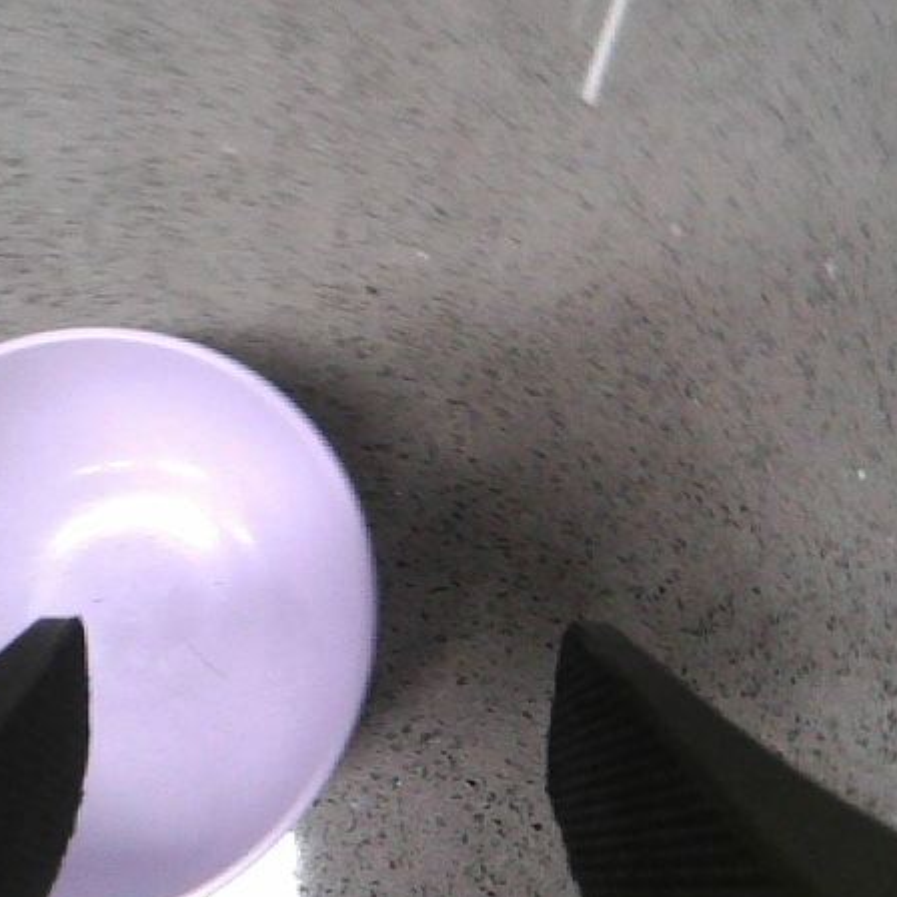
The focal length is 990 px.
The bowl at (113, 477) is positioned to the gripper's left.
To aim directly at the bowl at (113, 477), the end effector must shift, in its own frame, down.
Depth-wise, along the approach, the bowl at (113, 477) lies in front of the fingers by 0.151 meters.
